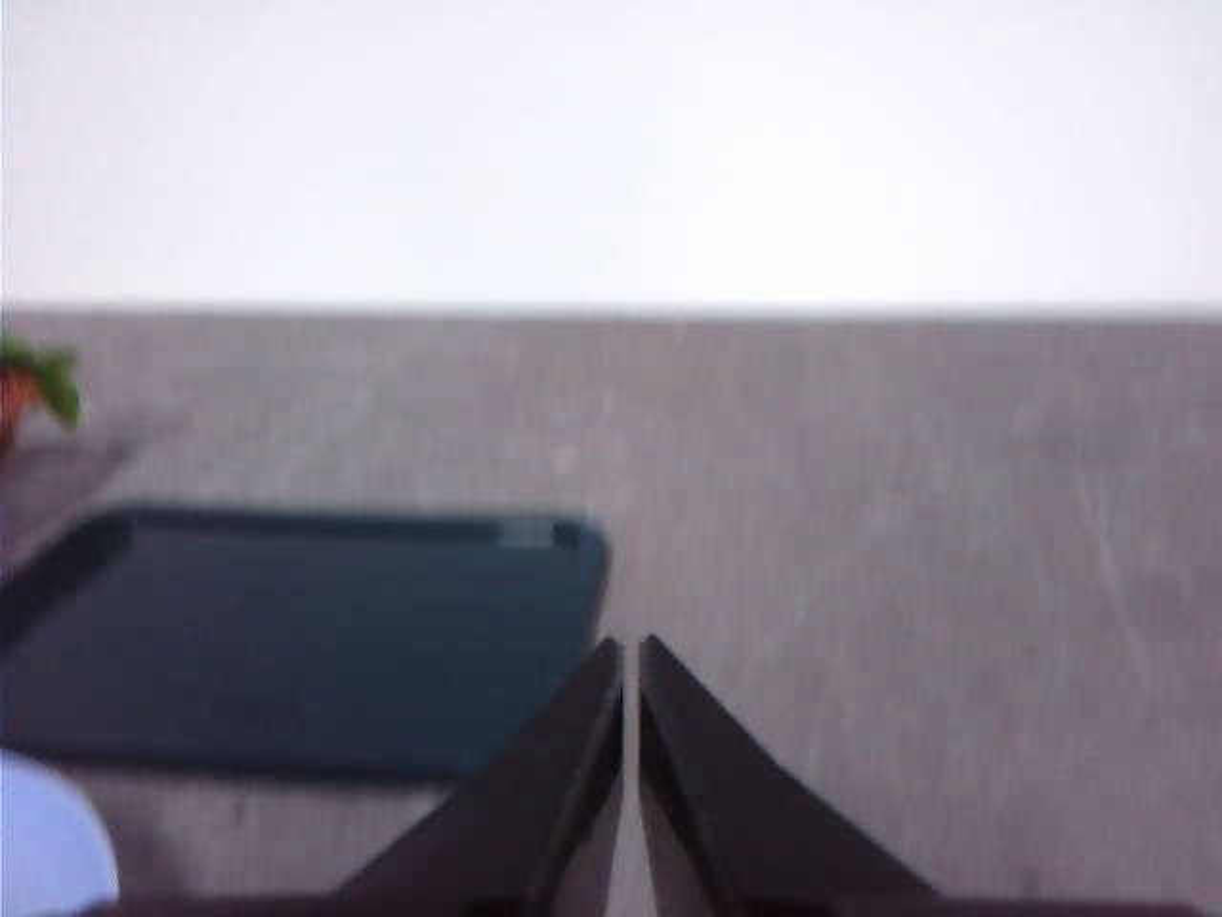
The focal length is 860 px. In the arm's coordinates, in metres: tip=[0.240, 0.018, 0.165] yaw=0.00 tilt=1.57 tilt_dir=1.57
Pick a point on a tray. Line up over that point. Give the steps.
Tray: at (289, 640)
Where the gripper would land: below the image
Error right in the image: about -0.147 m
Error up in the image: about 0.201 m
Image right, in the arm's axes = (cos(yaw), sin(yaw)) = (cos(0.00), sin(0.00)) = (1.000, 0.000)
Image up, in the arm's axes = (-sin(yaw), cos(yaw)) = (0.000, 1.000)
Move = error right * image right + error up * image up = -0.147 * (1.000, 0.000) + 0.201 * (0.000, 1.000) = (-0.147, 0.201) m
Goal = tip + move = (0.240, 0.018) + (-0.147, 0.201) = (0.093, 0.219) m
Distance to move = sqrt((-0.147)^2 + 0.201^2) = 0.249 m
Lined up before moving (within 0.02 m)? 0.249 >= 0.02, so no
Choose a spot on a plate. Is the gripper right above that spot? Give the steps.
Plate: at (50, 851)
Where the gripper would land: below the image
Error right in the image: about -0.184 m
Error up in the image: about 0.097 m
Image right, in the arm's axes = (cos(yaw), sin(yaw)) = (cos(0.00), sin(0.00)) = (1.000, 0.000)
Image up, in the arm's axes = (-sin(yaw), cos(yaw)) = (0.000, 1.000)
Move = error right * image right + error up * image up = -0.184 * (1.000, 0.000) + 0.097 * (0.000, 1.000) = (-0.184, 0.097) m
Goal = tip + move = (0.240, 0.018) + (-0.184, 0.097) = (0.056, 0.115) m
Distance to move = sqrt((-0.184)^2 + 0.097^2) = 0.208 m
Lined up (within 0.02 m)? 0.208 >= 0.02, so no
